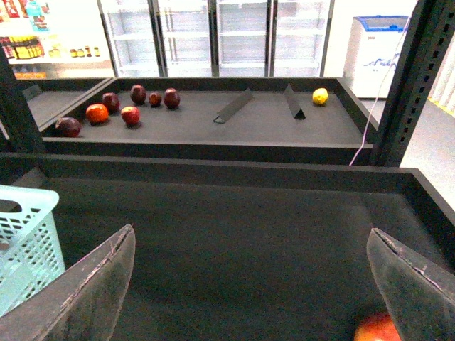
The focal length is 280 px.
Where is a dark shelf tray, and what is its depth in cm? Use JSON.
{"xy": [252, 249], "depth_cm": 60.3}
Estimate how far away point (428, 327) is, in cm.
7.4
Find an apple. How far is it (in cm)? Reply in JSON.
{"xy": [130, 113], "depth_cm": 107.5}
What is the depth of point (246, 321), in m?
0.47
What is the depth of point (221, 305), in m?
0.50
